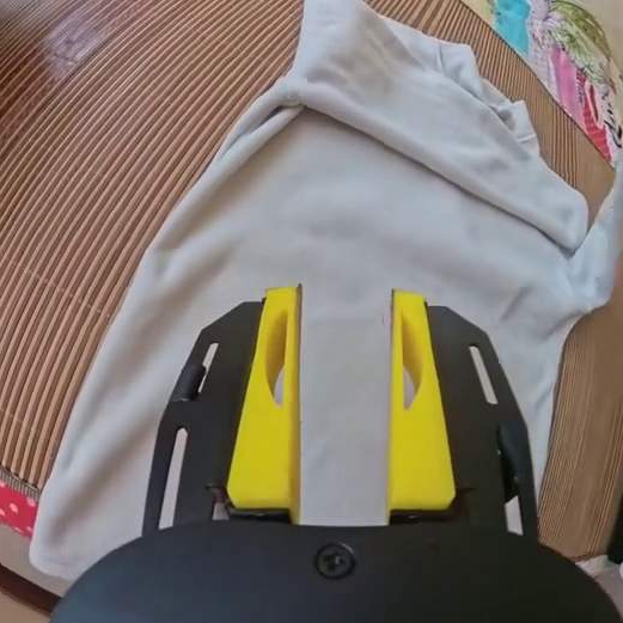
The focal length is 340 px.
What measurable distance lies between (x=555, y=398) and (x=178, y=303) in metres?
0.46

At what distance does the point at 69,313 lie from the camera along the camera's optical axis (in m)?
0.21

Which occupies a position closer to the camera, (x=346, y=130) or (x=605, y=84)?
(x=346, y=130)

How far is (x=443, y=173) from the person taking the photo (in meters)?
0.31

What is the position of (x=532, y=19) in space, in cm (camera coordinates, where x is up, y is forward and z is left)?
(75.4, 53.9, -54.6)

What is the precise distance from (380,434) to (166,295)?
8.04 inches

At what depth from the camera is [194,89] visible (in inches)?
9.99

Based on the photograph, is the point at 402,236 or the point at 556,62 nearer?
the point at 402,236

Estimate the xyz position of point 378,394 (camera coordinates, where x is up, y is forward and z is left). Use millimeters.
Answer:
(-70, 278, -56)

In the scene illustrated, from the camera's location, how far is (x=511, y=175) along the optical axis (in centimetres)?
33.5

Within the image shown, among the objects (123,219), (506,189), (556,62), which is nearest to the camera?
(123,219)

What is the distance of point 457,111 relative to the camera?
31.5cm

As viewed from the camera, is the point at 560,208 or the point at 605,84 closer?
the point at 560,208

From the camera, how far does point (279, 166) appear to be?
0.848ft

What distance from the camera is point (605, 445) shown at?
1.353 feet

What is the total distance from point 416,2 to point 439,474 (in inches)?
23.74

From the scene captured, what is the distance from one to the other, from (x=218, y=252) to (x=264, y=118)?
0.12 meters

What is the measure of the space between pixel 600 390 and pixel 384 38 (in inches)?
23.67

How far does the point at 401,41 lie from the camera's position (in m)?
0.29

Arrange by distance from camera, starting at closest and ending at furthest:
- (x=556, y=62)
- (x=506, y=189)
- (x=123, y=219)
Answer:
(x=123, y=219) < (x=506, y=189) < (x=556, y=62)

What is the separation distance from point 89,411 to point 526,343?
16.79 inches

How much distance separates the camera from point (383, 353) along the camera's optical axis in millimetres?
281

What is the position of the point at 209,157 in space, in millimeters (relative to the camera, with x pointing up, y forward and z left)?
(124, 253, 85)
